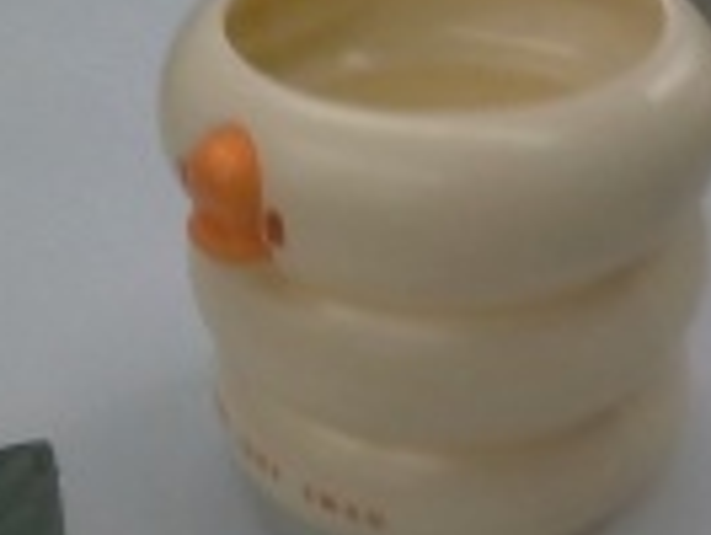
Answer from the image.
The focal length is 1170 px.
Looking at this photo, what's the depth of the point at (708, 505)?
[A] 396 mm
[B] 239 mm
[B] 239 mm
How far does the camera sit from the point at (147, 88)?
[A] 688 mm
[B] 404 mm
[B] 404 mm
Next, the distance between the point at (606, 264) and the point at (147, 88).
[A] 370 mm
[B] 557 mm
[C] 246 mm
[C] 246 mm
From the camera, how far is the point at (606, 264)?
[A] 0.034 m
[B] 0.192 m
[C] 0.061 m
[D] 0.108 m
[B] 0.192 m
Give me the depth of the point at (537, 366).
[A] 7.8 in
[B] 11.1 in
[A] 7.8 in
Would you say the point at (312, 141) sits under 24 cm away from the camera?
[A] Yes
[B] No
[A] Yes
